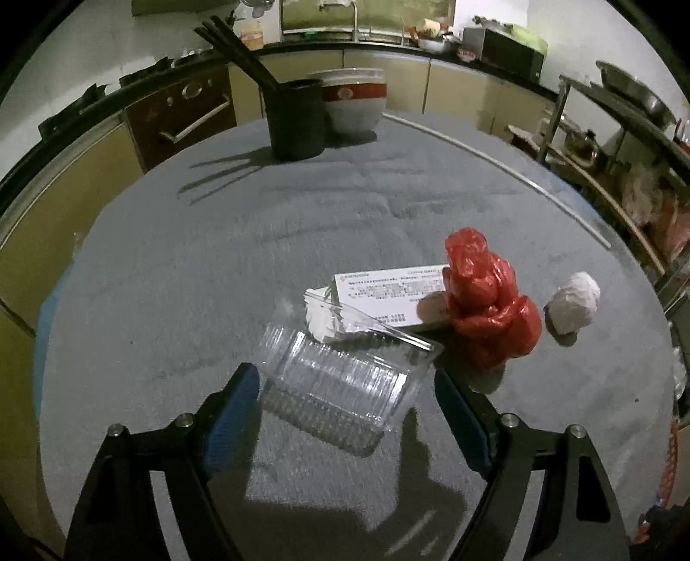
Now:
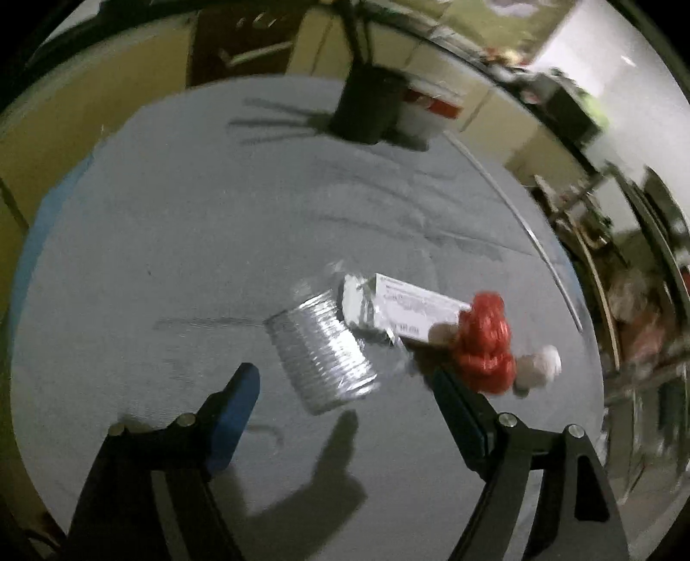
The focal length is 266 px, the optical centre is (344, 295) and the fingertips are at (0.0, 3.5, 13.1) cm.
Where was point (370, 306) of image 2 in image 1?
[337, 313]
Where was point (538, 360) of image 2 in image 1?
[570, 293]
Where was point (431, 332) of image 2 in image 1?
[421, 312]
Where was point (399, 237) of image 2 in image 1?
[363, 227]
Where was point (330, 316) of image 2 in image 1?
[301, 338]
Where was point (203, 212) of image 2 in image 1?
[168, 273]
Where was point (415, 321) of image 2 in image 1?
[396, 307]
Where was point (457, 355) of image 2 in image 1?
[458, 323]
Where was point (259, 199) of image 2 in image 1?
[215, 243]
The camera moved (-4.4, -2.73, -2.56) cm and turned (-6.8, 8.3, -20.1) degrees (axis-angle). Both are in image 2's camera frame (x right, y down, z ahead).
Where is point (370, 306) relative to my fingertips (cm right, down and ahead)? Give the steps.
Match in image 1: (337, 313)
Lens distortion: small
With the camera's turn undone = (337, 313) rotated by (6.8, -8.3, 20.1) degrees = (298, 272)
Parallax in x = 298 - 370 = -72 px
Pixels from centre = 298 - 344 = -46 px
Depth = (focal length * move right - pixels from centre * move ahead) / parallax = (266 * (-4.4) - (-46) * (-2.56)) / (-72) = (-1170.4 - 117.76) / (-72) = -1288.16 / (-72) = 17.9 cm
Right of the camera = (x - centre x) * depth / focal length = (370 - 344) * 17.9 / 266 = 1.7 cm
Down from the camera = (y - centre y) * depth / focal length = (306 - 295) * 17.9 / 266 = 0.7 cm
Offset = (right, down, depth) - fingertips = (1.7, 0.7, 17.9) - (0.0, 3.5, 13.1) = (1.7, -2.8, 4.8) cm
Would closing now pinch that exact spot? no
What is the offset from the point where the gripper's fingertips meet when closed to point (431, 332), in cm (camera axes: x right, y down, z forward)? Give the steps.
Match in image 1: (421, 312)
Lens distortion: small
With the camera's turn undone = (421, 312) rotated by (6.8, -8.3, 20.1) degrees = (376, 299)
Parallax in x = 376 - 431 = -55 px
Pixels from centre = 376 - 344 = 32 px
Depth = (focal length * move right - pixels from centre * move ahead) / parallax = (266 * (-4.4) - 32 * (-2.56)) / (-55) = (-1170.4 - (-81.92)) / (-55) = -1088.48 / (-55) = 19.8 cm
Right of the camera ~ 6.8 cm
Down from the camera ~ 2.9 cm
Offset = (right, down, depth) - fingertips = (6.8, 2.9, 19.8) - (0.0, 3.5, 13.1) = (6.8, -0.6, 6.7) cm
Would closing now pinch that exact spot? no
